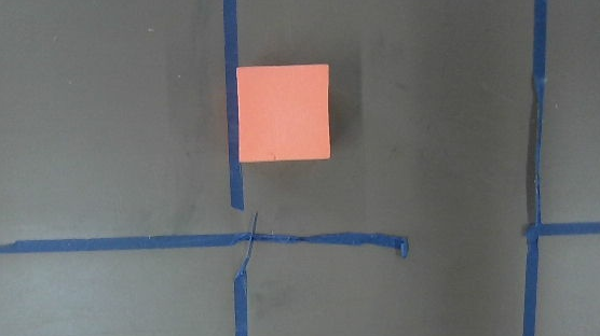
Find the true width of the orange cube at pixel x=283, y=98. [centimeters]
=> I'd say 5.8 cm.
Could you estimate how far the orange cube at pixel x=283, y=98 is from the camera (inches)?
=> 12.8 in.
